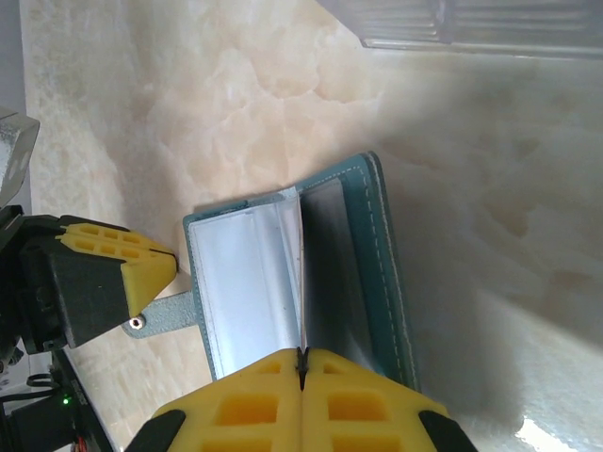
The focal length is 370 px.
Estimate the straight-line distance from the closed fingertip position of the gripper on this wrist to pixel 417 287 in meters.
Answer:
0.05

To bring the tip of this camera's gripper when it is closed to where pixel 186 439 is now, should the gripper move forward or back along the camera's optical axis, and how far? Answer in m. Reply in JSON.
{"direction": "back", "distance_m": 0.038}

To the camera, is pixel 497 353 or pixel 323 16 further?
pixel 323 16

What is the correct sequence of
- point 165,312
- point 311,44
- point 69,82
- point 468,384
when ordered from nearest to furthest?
point 468,384 → point 311,44 → point 165,312 → point 69,82

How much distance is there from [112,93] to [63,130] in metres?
0.14

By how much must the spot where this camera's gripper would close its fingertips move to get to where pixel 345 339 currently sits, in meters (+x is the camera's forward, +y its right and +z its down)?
(0.034, 0.014, 0.002)

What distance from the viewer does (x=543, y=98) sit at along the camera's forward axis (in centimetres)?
9.1

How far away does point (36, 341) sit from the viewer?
0.629ft

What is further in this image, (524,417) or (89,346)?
(89,346)

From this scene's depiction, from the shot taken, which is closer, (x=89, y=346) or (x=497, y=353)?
(x=497, y=353)

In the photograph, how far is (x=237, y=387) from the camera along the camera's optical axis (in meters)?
0.07

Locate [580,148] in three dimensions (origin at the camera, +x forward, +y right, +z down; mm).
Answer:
(87, 66, -19)

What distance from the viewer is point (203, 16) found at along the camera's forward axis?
0.603 feet

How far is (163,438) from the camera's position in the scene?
0.182 feet

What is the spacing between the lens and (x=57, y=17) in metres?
0.34

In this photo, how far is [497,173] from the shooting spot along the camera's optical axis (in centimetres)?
10.1

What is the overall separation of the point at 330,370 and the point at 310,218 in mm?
62

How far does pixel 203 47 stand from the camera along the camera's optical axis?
187mm

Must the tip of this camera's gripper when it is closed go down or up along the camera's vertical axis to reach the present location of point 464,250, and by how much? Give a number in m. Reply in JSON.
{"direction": "up", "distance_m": 0.029}

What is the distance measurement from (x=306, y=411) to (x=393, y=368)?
0.202 ft

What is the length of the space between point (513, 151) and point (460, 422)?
85 millimetres

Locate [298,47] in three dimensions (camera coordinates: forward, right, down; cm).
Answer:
(14.4, -0.1, -7.1)

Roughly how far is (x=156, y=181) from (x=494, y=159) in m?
0.20

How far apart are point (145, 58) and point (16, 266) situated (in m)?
0.14

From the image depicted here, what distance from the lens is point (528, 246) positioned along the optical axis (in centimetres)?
9.8

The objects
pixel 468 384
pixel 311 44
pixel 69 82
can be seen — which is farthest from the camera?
pixel 69 82

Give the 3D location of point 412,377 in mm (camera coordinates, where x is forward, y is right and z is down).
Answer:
(115, 34, 46)
